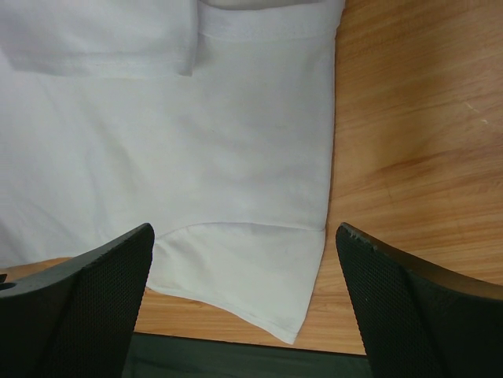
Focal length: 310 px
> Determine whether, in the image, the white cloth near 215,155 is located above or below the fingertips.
above
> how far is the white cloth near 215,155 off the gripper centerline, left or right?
left 21 millimeters
